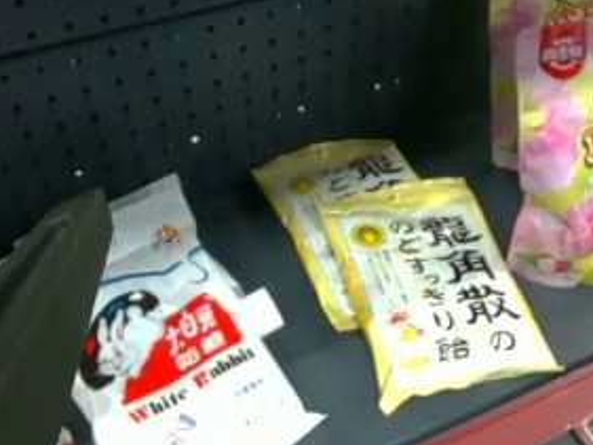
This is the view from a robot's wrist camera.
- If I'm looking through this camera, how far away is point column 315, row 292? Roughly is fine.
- about 53 centimeters
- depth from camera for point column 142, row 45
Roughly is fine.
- about 51 centimeters
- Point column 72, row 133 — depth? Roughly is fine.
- about 53 centimeters
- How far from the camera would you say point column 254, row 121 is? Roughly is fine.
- about 59 centimeters
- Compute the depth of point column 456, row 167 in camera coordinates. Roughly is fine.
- about 61 centimeters
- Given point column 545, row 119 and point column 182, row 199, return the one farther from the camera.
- point column 182, row 199
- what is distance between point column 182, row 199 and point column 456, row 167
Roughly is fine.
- about 25 centimeters
